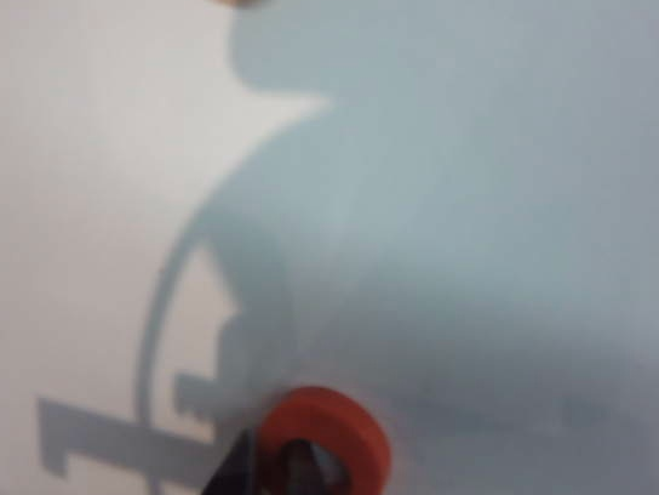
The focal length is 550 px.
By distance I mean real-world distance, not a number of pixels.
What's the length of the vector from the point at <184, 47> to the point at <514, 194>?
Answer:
about 4.7 cm
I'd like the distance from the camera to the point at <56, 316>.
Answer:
about 9.2 cm
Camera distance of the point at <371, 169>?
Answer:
about 7.0 cm
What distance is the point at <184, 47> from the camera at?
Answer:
about 7.3 cm
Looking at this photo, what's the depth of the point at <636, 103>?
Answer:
about 6.0 cm
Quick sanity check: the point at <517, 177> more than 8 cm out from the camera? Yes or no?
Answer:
no
